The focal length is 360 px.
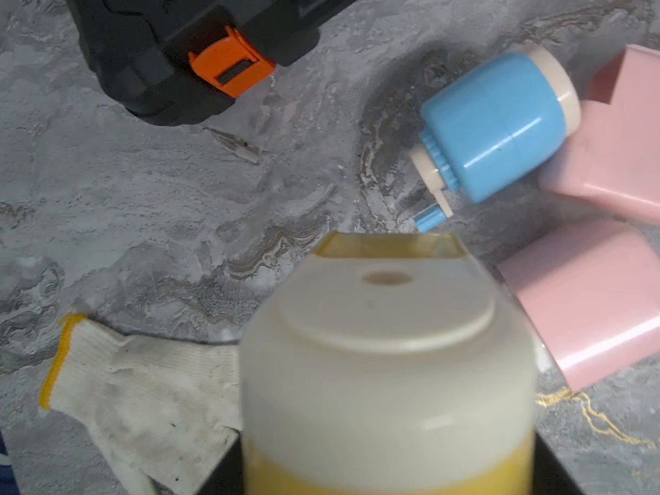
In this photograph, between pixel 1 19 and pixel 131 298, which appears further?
pixel 1 19

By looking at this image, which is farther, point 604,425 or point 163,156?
point 163,156

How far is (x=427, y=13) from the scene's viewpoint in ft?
0.763

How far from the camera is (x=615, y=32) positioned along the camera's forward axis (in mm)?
194

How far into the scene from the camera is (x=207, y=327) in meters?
0.307

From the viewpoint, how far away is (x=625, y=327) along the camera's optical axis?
0.146 metres

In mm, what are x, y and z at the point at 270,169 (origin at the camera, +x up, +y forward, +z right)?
(56, 281, -43)

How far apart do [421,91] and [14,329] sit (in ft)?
1.268

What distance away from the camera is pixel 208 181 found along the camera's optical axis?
0.298m

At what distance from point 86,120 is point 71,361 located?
180mm

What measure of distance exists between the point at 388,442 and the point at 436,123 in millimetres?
145

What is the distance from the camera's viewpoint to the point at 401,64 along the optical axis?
0.794 feet

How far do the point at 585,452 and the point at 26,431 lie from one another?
1.432ft

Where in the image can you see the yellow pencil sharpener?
[388, 343]

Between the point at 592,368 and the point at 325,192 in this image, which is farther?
the point at 325,192

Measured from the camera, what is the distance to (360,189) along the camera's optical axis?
0.851 feet

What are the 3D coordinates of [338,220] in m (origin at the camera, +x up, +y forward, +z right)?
(0.019, 0.267, 0.008)

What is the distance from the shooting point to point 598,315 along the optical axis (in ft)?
0.491
